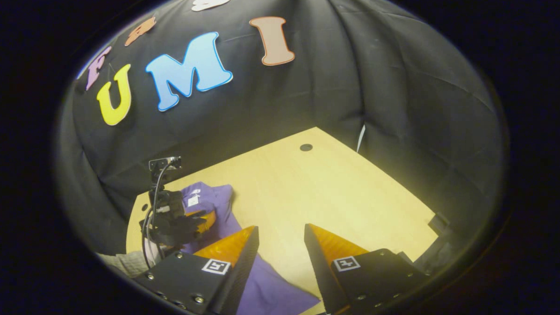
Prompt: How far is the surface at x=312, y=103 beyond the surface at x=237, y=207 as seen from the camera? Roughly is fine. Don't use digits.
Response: twenty-seven centimetres

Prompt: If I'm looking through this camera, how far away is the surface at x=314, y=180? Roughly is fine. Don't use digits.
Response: forty-five centimetres

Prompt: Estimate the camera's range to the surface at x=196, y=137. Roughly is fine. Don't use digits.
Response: sixty centimetres

